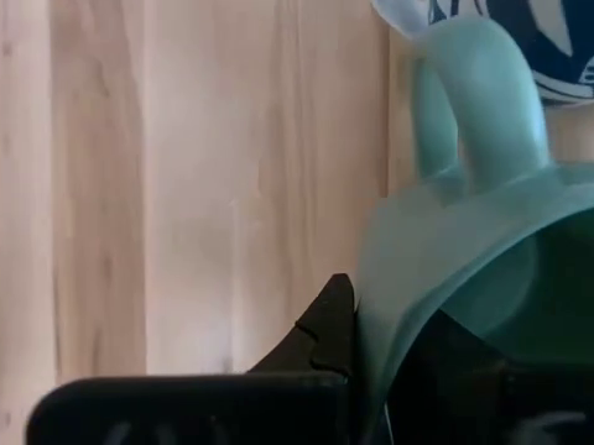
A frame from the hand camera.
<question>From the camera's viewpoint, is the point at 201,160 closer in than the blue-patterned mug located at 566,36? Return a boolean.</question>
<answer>False</answer>
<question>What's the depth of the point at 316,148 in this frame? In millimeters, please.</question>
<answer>Looks like 215 mm.</answer>
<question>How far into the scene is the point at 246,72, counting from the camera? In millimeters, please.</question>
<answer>I'd estimate 211 mm.</answer>
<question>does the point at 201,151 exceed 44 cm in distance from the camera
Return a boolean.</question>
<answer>False</answer>
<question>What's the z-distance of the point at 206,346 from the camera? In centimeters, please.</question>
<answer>It's 21.4 cm away.</answer>
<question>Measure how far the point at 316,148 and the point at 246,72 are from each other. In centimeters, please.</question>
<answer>Estimated: 5.4 cm.</answer>
